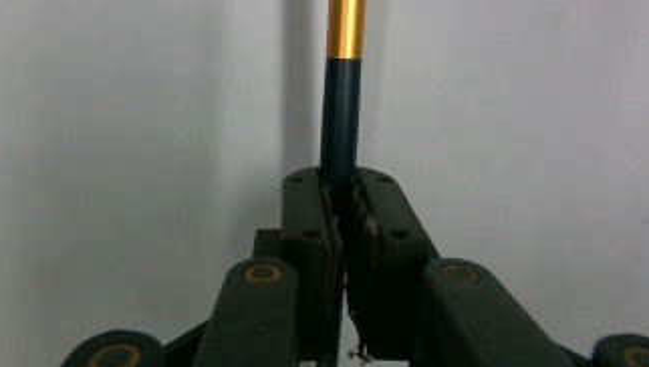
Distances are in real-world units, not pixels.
| the point at <190, 63> to the point at <299, 184> straight line | 5 cm. |
| nearest to cam (the thin brush seen at <337, 121>|the point at <603, 154>) | The thin brush seen at <337, 121>. |
| the point at <299, 184> camera depth | 9 cm. |
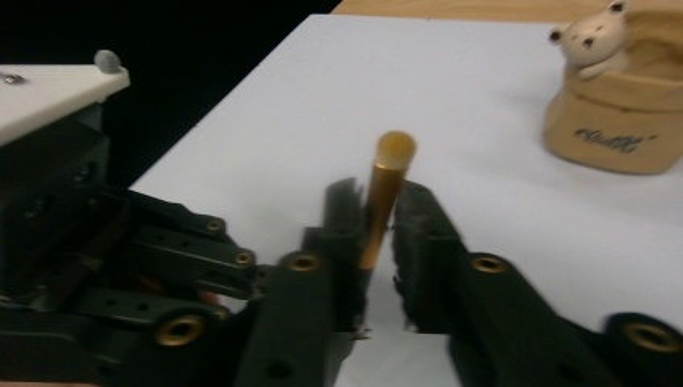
| the point at <347, 279> to the pot seen at <622, 121> straight line | 21 cm. |
| nearest to cam (the point at <91, 131>|the pot seen at <622, 121>) | The point at <91, 131>. |
| the point at <654, 113> camera depth | 19 cm. |
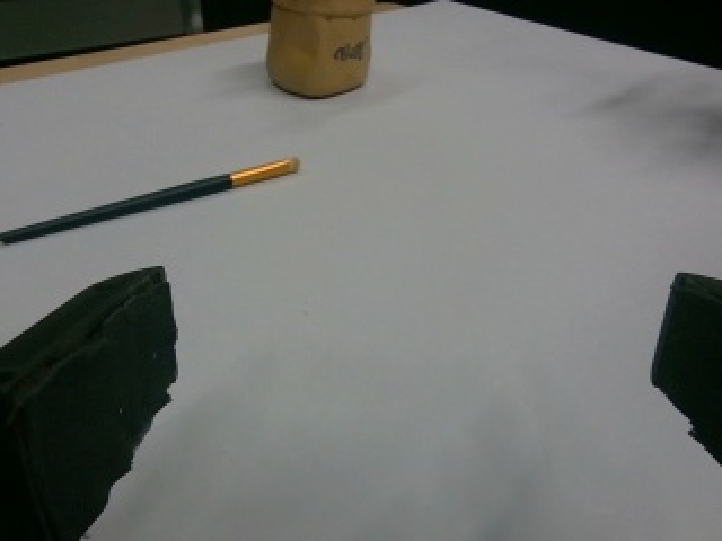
| the pot seen at <321, 50> to the brush seen at <147, 204> straight line | 18 cm. |
| nearest to cam (the brush seen at <147, 204>|the pot seen at <321, 50>) | The brush. |
| the point at <46, 519> camera depth | 6 cm. |
